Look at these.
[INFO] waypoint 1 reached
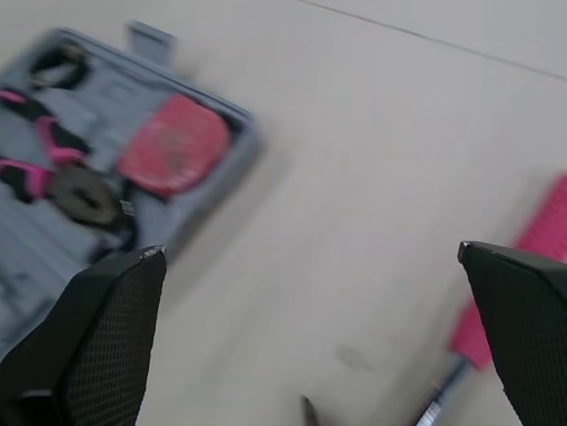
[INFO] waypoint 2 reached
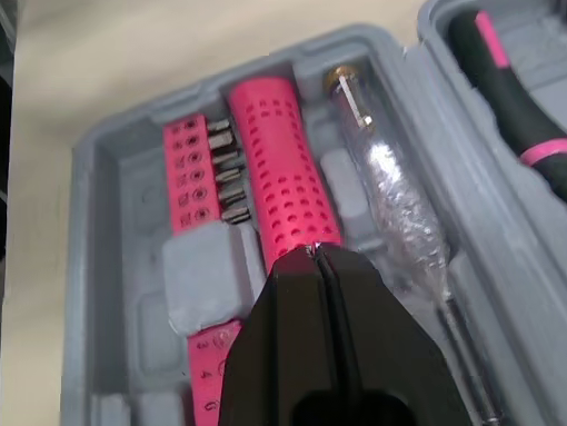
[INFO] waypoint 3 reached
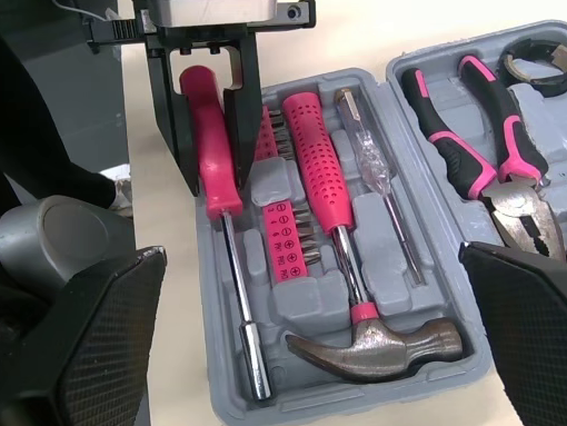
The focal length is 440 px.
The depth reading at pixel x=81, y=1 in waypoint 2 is 9.7 inches.
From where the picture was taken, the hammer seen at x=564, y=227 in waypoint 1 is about 7.5 inches away.
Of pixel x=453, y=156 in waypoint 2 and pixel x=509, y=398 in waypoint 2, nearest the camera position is pixel x=509, y=398 in waypoint 2.
